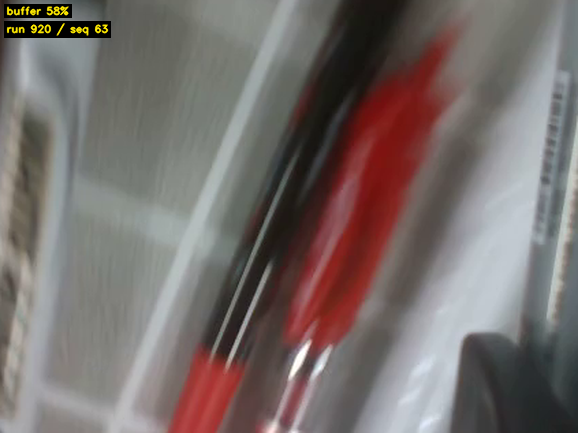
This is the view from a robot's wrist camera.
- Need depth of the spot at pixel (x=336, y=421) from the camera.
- 18.3 centimeters.
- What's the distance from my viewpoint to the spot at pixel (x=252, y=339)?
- 17.4 centimeters.
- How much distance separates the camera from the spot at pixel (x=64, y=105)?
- 15.3 centimeters.
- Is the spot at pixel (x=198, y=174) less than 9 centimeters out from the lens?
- Nope.
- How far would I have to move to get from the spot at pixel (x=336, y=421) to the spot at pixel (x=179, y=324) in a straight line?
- 4.1 centimeters.
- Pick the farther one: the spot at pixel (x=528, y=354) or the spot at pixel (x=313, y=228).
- The spot at pixel (x=313, y=228).
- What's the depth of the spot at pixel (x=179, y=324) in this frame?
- 17.9 centimeters.
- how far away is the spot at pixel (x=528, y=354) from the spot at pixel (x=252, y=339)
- 8.0 centimeters.
